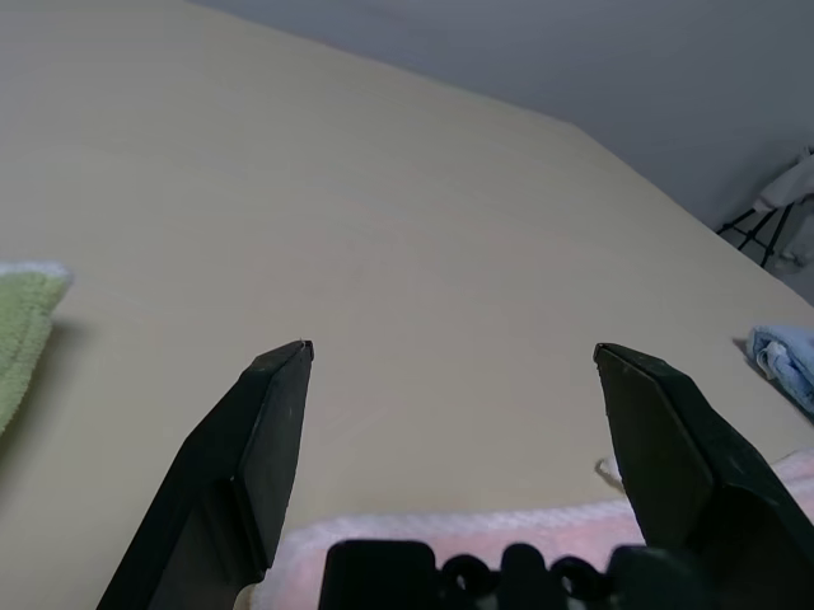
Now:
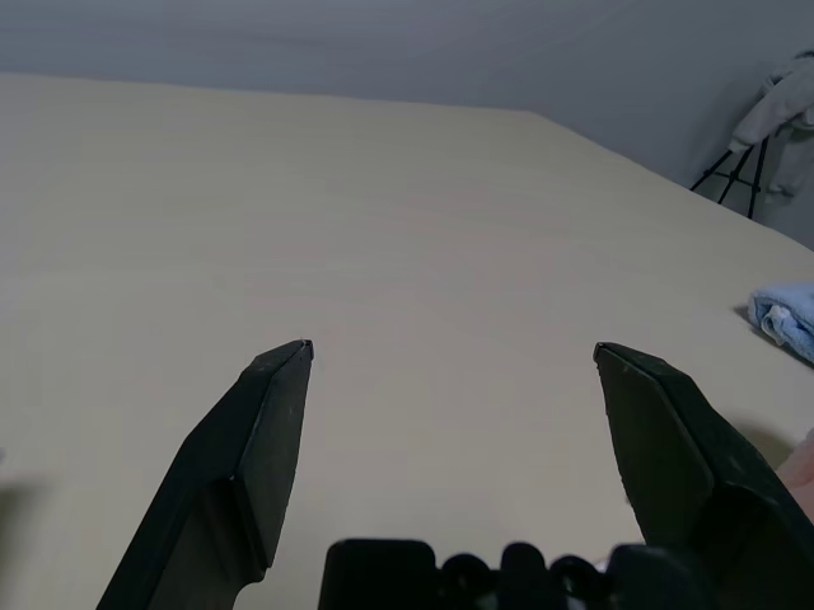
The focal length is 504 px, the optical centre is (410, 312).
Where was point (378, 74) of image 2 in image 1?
[433, 55]
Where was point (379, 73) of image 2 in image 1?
[435, 54]
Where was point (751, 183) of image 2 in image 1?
[765, 245]
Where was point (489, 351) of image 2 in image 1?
[502, 319]
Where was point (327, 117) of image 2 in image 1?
[380, 82]
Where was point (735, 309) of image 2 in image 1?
[735, 340]
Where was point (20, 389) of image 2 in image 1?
[70, 246]
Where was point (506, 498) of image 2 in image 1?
[500, 443]
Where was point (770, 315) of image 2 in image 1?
[766, 350]
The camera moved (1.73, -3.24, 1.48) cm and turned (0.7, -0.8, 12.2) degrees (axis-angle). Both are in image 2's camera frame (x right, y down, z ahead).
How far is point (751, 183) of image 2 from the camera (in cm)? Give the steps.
Match in image 1: (765, 245)
Lens distortion: small
Without the rotation = (765, 245) rotated by (-0.7, 0.8, -12.2) degrees = (753, 176)
Parallax in y = 176 - 183 = -7 px, too small to triangulate
Estimated depth: about 222.9 cm
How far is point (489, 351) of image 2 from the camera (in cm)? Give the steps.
Match in image 1: (502, 319)
Lens distortion: small
Without the rotation = (502, 319) rotated by (-0.7, 0.8, -12.2) degrees = (509, 305)
Parallax in y = 305 - 351 = -46 px
Pixels from centre = 305 - 312 = -7 px
Depth = (focal length * move down - pixels from centre * move ahead) / parallax = (504 * (-3.24) - (-7) * 1.48) / (-46) = (-1632.96 - (-10.36)) / (-46) = -1622.6 / (-46) = 35.3 cm
